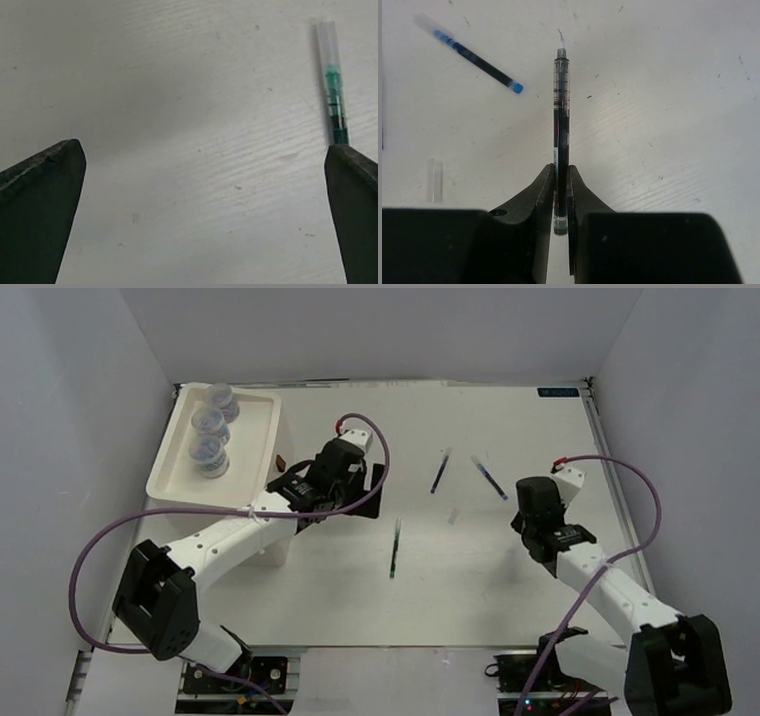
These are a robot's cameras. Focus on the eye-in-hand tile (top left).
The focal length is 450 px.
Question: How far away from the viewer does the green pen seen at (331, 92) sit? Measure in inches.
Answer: It's 10.6 inches away.

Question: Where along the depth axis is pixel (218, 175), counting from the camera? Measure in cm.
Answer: 28.3 centimeters or so.

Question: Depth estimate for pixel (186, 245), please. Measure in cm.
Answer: About 29.1 centimeters.

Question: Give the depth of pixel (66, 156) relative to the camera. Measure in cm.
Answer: Roughly 14.0 centimeters.

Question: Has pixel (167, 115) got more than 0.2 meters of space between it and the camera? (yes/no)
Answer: yes

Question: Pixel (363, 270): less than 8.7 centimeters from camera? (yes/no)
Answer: no

